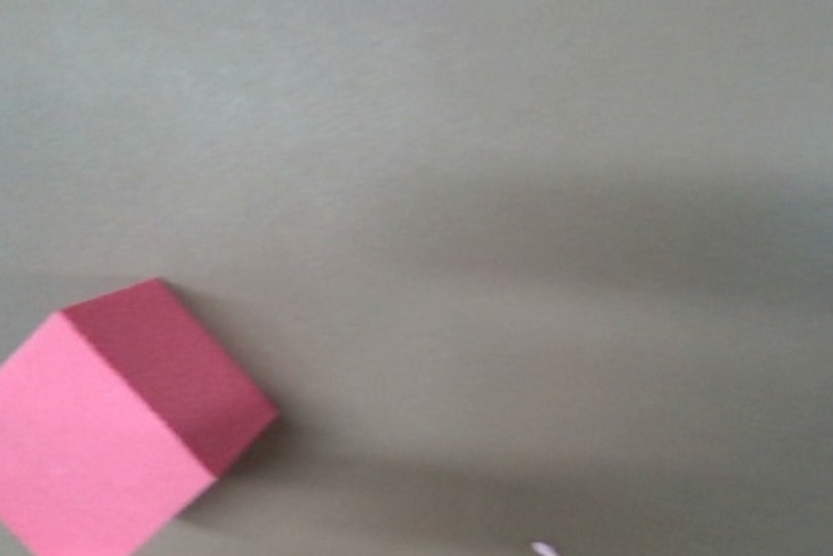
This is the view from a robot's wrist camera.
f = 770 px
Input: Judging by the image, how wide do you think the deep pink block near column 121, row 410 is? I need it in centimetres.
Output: 7.9 centimetres
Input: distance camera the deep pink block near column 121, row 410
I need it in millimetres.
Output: 198 millimetres
